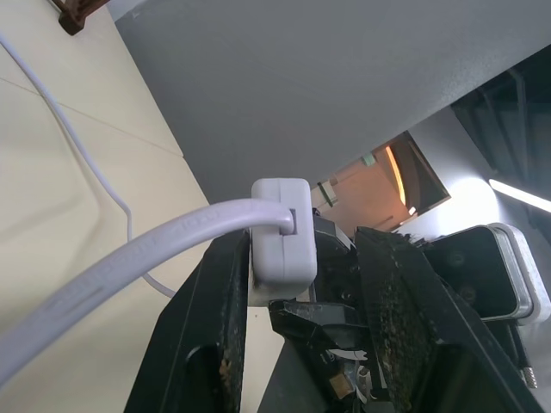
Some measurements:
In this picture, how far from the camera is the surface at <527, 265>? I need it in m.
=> 0.143 meters.
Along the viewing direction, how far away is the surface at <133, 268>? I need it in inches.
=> Close to 2.2 inches.
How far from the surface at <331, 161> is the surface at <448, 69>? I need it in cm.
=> 33.8 centimeters
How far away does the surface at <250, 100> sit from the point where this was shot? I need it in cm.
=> Around 79.8 centimeters.
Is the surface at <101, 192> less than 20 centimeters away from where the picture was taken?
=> No.
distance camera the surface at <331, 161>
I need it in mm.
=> Roughly 813 millimeters from the viewpoint.
